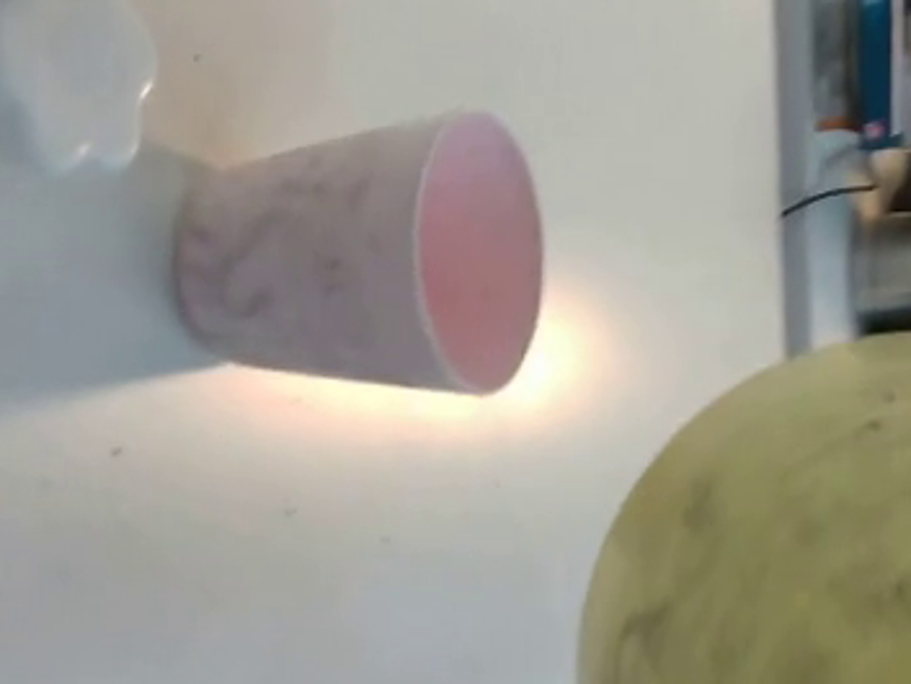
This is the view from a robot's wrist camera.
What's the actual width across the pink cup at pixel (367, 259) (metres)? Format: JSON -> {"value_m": 0.064}
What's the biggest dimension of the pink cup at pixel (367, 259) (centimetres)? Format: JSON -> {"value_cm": 10.1}
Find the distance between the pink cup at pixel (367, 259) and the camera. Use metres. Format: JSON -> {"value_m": 0.386}
